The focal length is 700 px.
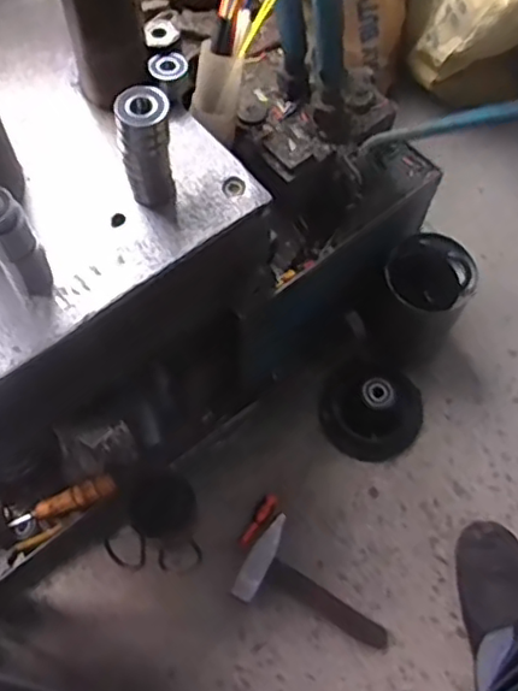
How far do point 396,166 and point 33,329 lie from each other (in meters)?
0.520

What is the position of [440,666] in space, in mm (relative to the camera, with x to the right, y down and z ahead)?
(225, 398, 869)

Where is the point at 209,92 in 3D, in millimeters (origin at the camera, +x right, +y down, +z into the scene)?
(-50, -252, 702)

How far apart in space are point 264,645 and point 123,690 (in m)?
0.181

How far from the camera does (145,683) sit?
0.850m

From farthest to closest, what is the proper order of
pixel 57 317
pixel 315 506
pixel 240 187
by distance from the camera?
pixel 315 506, pixel 240 187, pixel 57 317

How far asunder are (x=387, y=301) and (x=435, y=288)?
0.330 ft

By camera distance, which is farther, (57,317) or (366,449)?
(366,449)

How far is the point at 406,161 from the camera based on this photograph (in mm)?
876

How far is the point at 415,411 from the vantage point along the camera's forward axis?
3.318ft

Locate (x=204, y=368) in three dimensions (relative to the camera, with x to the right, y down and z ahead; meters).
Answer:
(-0.074, 0.032, 0.945)

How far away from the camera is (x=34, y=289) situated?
1.827 ft

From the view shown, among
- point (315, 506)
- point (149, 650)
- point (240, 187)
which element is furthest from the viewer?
point (315, 506)

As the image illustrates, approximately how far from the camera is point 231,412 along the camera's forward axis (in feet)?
3.188

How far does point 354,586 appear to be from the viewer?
35.65 inches

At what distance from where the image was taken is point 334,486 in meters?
0.970

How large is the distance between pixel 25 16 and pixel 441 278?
58.6cm

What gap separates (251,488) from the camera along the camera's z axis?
0.943 metres

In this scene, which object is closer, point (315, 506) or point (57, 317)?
point (57, 317)

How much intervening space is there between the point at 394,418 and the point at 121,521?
0.405 m

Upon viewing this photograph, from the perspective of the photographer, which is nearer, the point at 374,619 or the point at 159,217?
the point at 159,217

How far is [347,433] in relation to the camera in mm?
981

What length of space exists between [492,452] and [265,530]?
34.5cm
